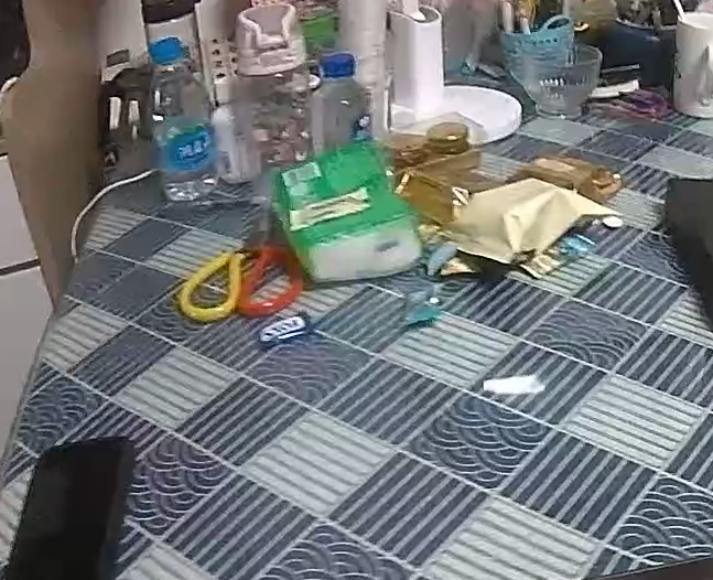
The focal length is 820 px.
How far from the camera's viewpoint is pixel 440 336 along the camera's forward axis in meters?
0.618

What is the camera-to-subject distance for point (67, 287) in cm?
76.6

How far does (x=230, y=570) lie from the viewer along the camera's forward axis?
17.96 inches

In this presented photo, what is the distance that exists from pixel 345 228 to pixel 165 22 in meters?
0.467

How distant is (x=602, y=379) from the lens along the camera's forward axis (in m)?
0.554

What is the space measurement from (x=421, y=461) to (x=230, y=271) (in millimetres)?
288

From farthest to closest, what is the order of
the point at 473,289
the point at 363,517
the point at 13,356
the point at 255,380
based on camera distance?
1. the point at 13,356
2. the point at 473,289
3. the point at 255,380
4. the point at 363,517

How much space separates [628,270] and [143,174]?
22.20 inches

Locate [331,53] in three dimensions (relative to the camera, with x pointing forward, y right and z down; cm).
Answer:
(84.8, -3.6, -25.0)

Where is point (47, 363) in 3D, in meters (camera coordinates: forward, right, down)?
(0.665, -0.265, 0.050)

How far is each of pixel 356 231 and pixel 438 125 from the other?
0.251 meters

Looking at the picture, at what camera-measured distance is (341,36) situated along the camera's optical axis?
83.9 cm

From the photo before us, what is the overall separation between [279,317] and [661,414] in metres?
0.311

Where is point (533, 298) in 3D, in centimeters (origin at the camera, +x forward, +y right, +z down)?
(64.7, 14.1, 0.6)

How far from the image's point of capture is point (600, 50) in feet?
3.401

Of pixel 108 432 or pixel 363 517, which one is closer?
pixel 363 517

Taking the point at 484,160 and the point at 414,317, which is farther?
the point at 484,160

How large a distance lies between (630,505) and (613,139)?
557 mm

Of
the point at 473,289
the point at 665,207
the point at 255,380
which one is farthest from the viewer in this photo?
the point at 665,207

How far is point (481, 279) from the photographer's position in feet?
2.214

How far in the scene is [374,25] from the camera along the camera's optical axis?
0.829 metres

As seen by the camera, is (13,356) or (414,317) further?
(13,356)

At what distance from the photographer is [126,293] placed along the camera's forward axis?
73.7 centimetres
